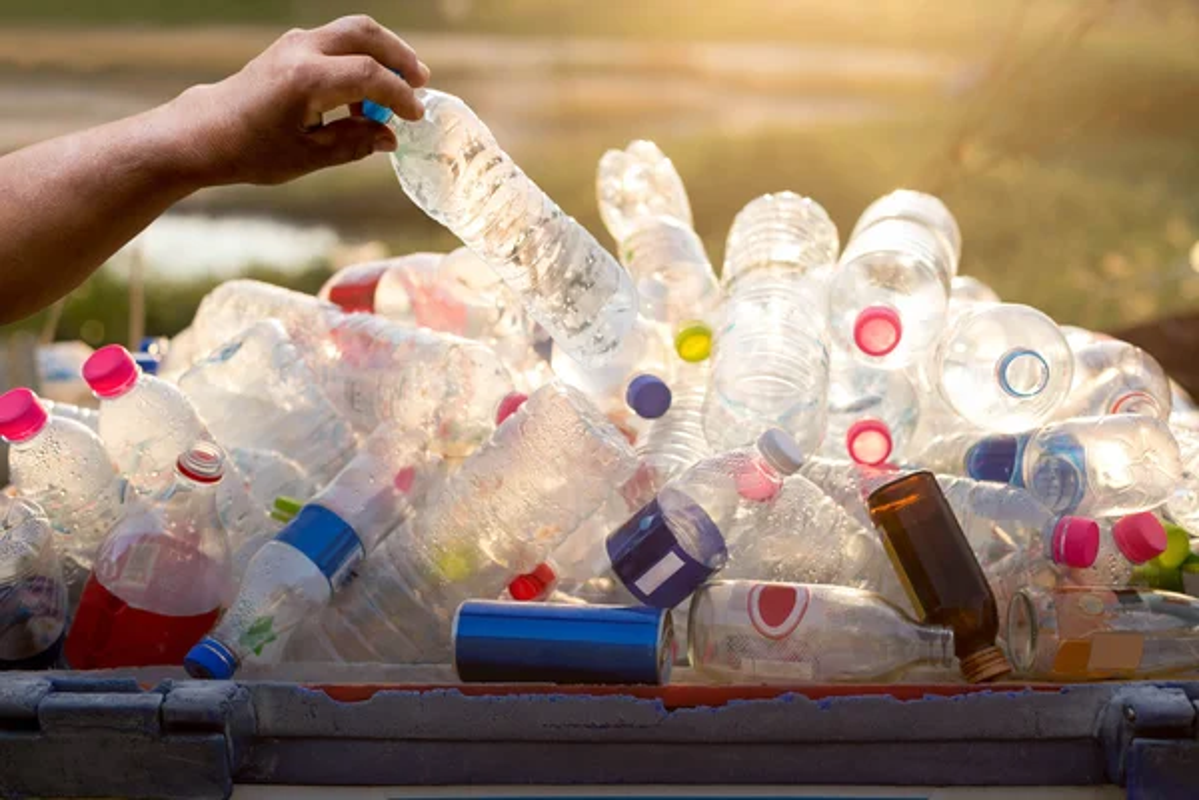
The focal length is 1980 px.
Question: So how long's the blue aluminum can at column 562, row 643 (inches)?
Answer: 5.1 inches

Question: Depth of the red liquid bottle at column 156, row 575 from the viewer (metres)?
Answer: 1.278 metres

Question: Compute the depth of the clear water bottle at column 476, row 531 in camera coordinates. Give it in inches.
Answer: 52.5 inches

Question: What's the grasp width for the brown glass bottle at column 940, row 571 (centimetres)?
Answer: 4.8 centimetres

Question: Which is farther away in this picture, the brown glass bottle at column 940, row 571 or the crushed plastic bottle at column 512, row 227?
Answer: The crushed plastic bottle

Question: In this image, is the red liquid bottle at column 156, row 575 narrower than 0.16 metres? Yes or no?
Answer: Yes

